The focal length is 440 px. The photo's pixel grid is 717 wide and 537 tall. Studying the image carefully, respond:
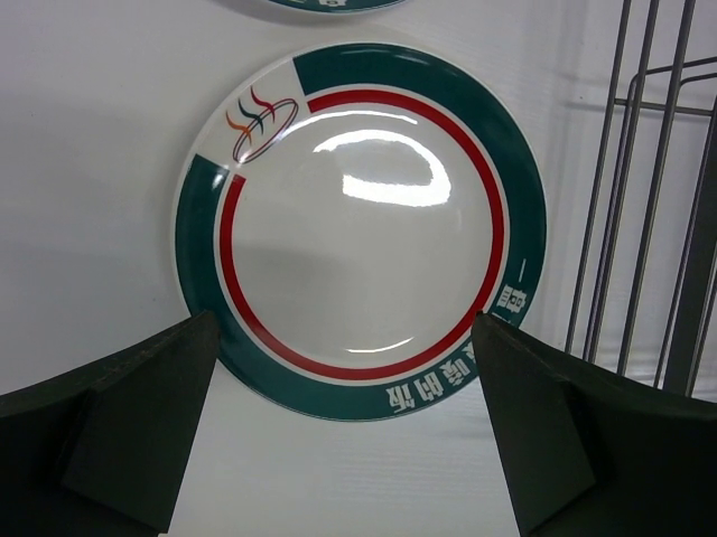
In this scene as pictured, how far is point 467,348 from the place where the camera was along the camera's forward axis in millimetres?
258

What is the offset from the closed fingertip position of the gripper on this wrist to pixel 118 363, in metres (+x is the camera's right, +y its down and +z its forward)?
(-0.048, 0.003, -0.051)

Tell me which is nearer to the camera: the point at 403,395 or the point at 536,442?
the point at 536,442

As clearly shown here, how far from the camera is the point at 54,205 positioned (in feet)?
0.679

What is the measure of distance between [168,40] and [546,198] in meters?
0.210

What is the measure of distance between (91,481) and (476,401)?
9.31 inches

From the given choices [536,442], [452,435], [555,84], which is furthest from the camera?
[452,435]

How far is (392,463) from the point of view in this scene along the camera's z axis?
0.899ft

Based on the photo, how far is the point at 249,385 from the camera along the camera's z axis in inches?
9.08

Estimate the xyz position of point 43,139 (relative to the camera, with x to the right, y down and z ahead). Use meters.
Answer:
(-0.148, -0.060, 0.201)

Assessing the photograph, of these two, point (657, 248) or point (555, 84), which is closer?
point (555, 84)

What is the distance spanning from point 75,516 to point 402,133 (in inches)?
8.19

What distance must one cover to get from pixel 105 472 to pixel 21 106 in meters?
0.191

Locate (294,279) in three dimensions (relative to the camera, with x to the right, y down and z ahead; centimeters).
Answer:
(-3.7, 0.5, 23.7)

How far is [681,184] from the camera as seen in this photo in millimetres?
277

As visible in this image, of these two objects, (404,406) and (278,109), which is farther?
(404,406)

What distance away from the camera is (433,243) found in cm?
25.0

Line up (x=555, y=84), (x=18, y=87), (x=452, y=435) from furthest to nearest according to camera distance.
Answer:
(x=452, y=435)
(x=555, y=84)
(x=18, y=87)

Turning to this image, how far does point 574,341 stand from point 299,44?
0.793 ft

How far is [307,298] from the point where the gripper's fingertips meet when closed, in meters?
0.095

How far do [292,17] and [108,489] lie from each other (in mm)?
210

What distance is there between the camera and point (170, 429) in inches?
4.42

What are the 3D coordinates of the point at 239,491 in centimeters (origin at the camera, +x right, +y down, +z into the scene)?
(-7.3, 13.1, 25.6)

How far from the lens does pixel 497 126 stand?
232mm

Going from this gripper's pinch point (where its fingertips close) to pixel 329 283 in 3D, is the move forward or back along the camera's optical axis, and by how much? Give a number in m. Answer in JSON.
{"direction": "forward", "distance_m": 0.093}

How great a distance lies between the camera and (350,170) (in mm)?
232

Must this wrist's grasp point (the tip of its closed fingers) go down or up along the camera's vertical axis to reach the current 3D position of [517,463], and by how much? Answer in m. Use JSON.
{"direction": "down", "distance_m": 0.030}
